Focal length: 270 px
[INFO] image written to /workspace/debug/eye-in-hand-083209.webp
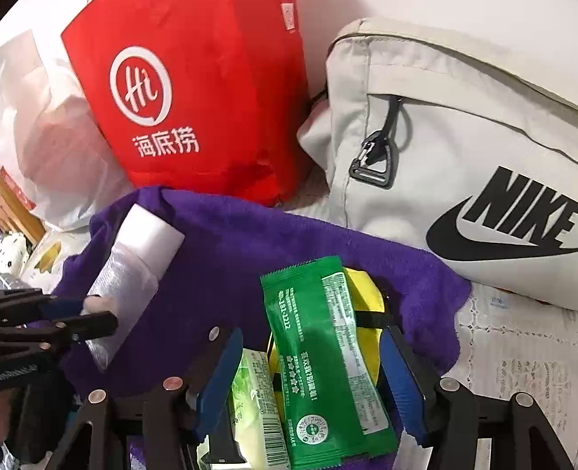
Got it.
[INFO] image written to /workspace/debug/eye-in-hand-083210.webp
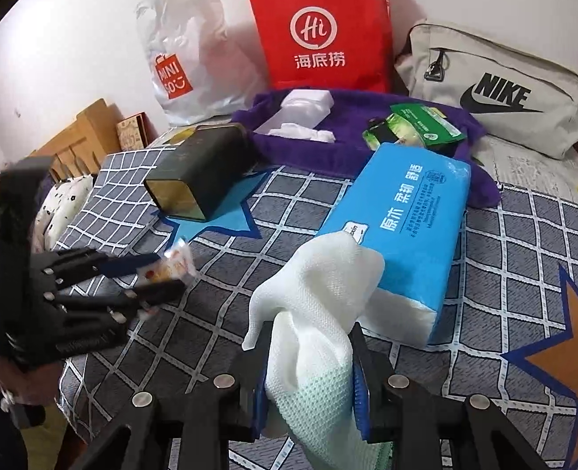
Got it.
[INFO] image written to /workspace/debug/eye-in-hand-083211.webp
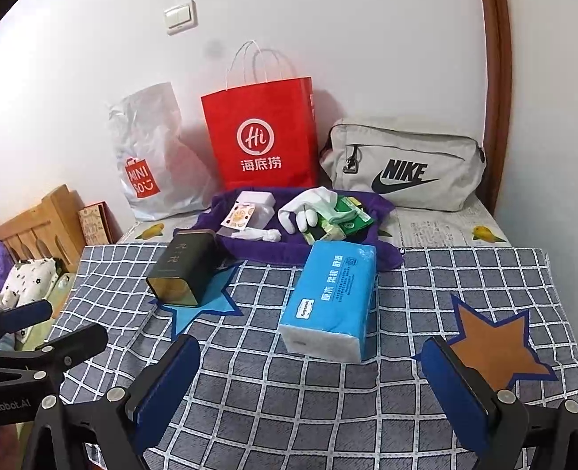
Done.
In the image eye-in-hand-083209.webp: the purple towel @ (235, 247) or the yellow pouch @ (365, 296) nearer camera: The yellow pouch.
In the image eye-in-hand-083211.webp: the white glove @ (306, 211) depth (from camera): 18.4 inches.
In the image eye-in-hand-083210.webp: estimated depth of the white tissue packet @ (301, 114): 14.9 inches.
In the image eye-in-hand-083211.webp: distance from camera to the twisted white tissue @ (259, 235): 18.9 inches.
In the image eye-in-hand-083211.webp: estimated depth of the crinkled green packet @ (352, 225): 17.4 inches.
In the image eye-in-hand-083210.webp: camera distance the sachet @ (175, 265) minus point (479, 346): 3.2 inches.
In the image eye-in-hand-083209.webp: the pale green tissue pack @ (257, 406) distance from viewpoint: 4.4 inches.
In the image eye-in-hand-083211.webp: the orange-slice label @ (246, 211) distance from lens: 20.8 inches.
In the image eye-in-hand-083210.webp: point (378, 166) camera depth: 8.2 inches.
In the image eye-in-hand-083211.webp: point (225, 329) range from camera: 13.6 inches.
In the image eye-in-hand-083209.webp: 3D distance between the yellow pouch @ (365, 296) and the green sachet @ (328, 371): 2.1 inches.
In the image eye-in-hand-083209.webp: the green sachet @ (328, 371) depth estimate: 5.0 inches.
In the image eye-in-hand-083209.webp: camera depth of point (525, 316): 6.0 inches.
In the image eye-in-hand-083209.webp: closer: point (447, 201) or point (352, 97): Point (447, 201).
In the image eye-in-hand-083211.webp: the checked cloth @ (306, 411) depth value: 9.3 inches.
